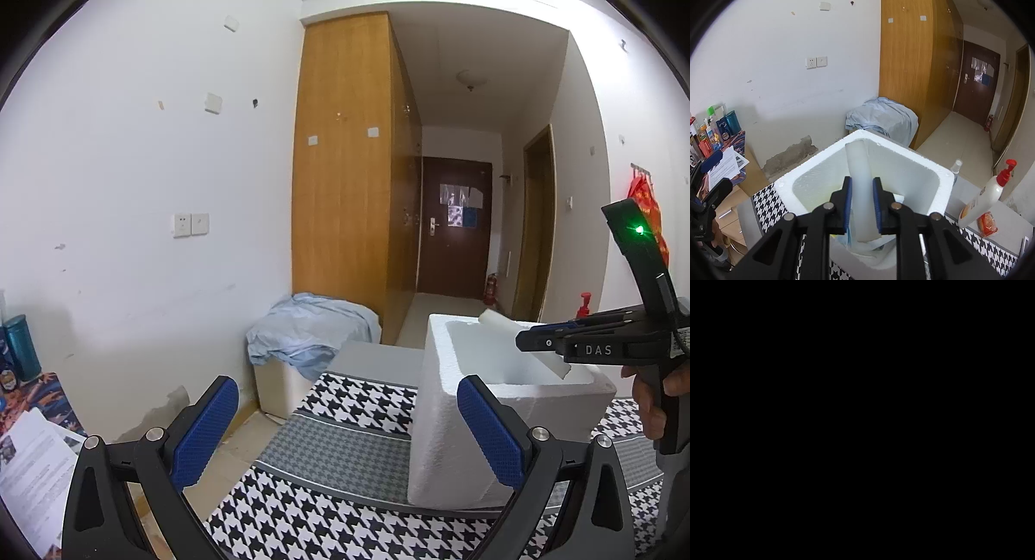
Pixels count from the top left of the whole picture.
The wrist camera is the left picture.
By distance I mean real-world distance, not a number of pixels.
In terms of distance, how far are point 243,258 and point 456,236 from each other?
318.9 cm

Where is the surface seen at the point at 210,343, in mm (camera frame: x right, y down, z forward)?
(-587, 188, 1031)

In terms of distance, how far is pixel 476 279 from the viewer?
3.566m

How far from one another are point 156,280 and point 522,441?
989 millimetres

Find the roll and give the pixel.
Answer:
[495,321]

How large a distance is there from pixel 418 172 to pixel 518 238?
4.776 ft

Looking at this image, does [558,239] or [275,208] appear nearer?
[275,208]

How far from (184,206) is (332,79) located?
1.180 metres

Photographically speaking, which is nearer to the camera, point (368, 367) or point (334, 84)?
point (368, 367)

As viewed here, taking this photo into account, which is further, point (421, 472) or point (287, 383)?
point (287, 383)

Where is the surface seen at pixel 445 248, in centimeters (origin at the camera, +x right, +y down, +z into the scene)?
(141.6, -74.0, 361.0)

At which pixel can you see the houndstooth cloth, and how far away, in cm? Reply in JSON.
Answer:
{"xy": [310, 517], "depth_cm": 20.1}

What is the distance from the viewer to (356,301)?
1540 millimetres

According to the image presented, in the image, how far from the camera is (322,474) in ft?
0.856

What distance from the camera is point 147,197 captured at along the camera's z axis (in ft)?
2.092

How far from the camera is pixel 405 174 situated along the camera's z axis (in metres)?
1.821

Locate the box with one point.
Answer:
(435,387)

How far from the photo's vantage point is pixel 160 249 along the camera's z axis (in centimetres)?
73.7

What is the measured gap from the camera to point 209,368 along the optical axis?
40.43 inches

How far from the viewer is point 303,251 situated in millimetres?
1566
